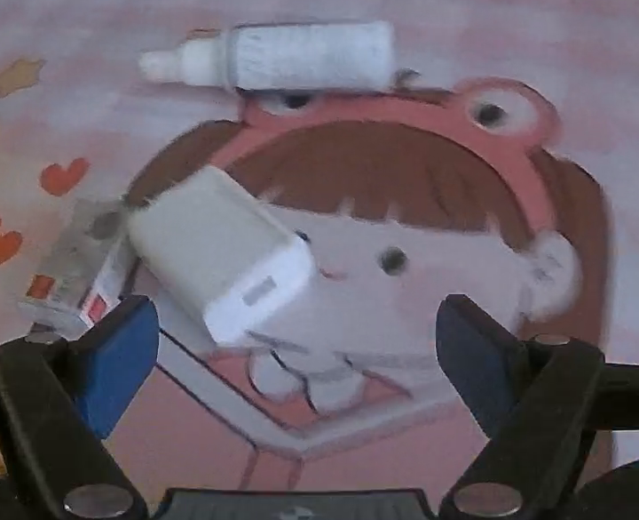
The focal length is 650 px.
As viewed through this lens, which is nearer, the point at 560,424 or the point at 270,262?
the point at 560,424

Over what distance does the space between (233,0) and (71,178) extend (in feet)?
0.487

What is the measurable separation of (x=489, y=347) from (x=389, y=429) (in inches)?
4.19

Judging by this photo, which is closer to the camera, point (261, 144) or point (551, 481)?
point (551, 481)

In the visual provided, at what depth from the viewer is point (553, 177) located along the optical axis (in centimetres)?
25.5

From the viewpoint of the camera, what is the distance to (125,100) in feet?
1.036

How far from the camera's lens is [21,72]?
0.346 meters

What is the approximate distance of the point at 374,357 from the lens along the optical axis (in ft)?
0.720

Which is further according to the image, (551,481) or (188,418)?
(188,418)

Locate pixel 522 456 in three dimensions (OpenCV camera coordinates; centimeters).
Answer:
(2.2, 2.2, 7.0)

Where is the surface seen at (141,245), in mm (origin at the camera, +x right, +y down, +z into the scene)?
(-63, -4, 231)

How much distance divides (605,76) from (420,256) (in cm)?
13.7

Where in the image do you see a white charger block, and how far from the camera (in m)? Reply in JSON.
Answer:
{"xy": [224, 264], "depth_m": 0.217}

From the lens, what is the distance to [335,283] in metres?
0.239

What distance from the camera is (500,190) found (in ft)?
0.835

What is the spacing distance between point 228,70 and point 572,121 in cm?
15.5

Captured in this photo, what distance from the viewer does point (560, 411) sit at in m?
0.078

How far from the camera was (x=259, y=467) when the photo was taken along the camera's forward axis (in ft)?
0.661
